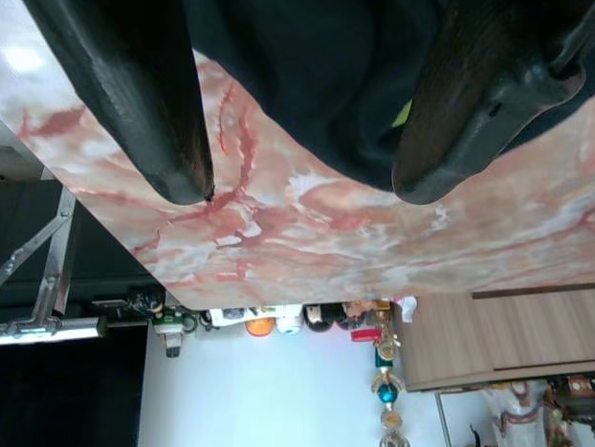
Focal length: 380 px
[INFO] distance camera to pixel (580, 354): 802 mm
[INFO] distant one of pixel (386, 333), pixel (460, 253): pixel (386, 333)
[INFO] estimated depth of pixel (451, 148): 71 mm
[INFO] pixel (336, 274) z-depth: 520 mm
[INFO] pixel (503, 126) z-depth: 64 mm
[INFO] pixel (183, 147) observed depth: 74 mm
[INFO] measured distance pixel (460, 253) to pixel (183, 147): 465 mm
